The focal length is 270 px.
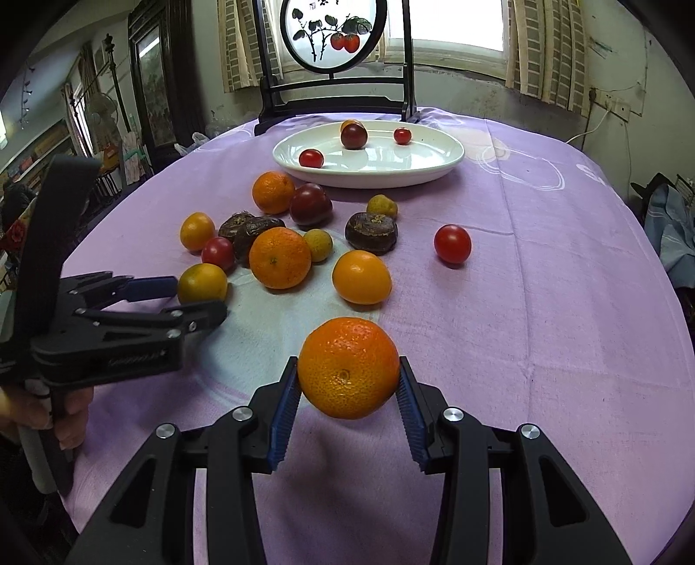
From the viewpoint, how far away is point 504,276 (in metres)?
0.184

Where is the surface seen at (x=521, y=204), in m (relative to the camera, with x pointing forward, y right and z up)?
(0.247, 0.197, 0.104)

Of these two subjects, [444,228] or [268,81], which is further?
[268,81]

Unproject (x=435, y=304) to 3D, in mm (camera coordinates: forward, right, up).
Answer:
(173, 58, -5)

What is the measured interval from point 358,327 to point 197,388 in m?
0.115

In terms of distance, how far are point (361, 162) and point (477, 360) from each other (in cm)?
28.9

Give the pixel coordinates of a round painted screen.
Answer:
(332, 32)

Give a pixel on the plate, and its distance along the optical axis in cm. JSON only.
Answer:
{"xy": [439, 167], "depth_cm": 23.8}

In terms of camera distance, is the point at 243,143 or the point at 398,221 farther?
the point at 243,143

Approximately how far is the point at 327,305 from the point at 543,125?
117.5cm

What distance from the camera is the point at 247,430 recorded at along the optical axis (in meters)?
0.069

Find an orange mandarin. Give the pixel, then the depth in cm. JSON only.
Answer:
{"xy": [348, 367], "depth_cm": 9.6}

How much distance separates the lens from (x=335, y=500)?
100 mm

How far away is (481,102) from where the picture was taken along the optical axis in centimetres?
76.9

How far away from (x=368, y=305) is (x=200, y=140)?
1.327m

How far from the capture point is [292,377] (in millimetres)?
100

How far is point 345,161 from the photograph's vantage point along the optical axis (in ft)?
1.076

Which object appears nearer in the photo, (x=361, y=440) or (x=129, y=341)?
(x=129, y=341)

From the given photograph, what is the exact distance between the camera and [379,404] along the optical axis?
99 mm

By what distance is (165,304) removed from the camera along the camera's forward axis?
19.3 cm
